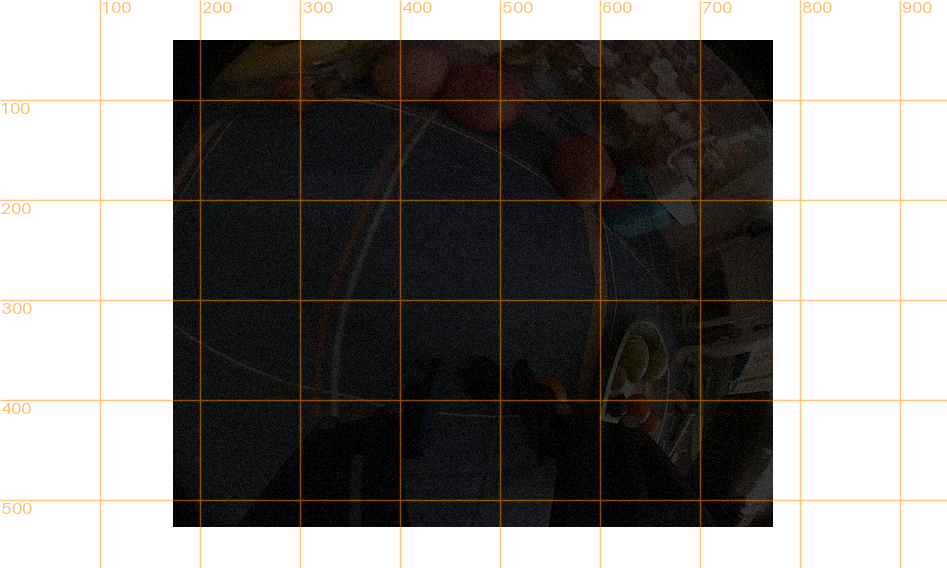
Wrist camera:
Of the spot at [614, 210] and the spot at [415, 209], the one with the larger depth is the spot at [614, 210].
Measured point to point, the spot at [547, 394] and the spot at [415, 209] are 12.6 centimetres apart.
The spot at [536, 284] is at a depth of 16.7 centimetres.
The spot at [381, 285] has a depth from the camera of 11.7 centimetres.
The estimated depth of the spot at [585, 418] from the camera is 7.0 centimetres.
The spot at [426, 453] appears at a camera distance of 11.2 centimetres.
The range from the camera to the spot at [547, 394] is 8.7 centimetres.
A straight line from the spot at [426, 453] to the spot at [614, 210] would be 32.6 centimetres long.
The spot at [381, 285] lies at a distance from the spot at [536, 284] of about 10.8 centimetres.
